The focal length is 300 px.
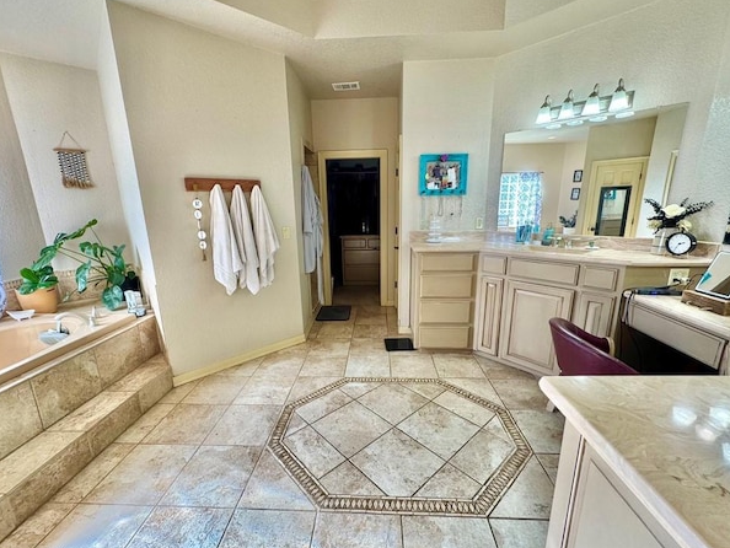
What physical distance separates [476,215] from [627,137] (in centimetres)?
122

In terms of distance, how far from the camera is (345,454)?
1.74 meters

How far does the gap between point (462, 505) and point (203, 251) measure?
240cm

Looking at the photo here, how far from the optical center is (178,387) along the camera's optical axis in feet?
7.88

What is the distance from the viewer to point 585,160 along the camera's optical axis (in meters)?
2.54

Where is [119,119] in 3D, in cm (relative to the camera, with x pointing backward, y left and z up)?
(-214, 172, 108)

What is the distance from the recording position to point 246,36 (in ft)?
7.80

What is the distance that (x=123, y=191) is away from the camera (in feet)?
8.35

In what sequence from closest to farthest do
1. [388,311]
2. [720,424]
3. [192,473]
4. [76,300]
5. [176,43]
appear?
[720,424], [192,473], [176,43], [76,300], [388,311]

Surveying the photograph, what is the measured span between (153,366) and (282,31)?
2731mm

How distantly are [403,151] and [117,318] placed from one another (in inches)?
112

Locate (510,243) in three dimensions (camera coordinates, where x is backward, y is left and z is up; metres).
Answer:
(-2.91, -1.38, 0.28)

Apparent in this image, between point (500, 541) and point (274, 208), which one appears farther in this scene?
point (274, 208)

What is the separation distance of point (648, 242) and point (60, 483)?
3973mm

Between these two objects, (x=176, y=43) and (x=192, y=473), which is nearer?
(x=192, y=473)

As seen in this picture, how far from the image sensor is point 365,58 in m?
2.76

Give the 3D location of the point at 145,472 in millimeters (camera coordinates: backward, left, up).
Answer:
(-1632, 1199, -1086)

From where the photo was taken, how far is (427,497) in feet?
4.86

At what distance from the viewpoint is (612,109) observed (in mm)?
2291

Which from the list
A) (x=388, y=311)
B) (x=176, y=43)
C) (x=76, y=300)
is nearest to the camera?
(x=176, y=43)

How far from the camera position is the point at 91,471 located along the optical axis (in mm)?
1646

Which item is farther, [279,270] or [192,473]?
[279,270]

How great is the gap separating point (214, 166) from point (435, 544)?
9.04 ft
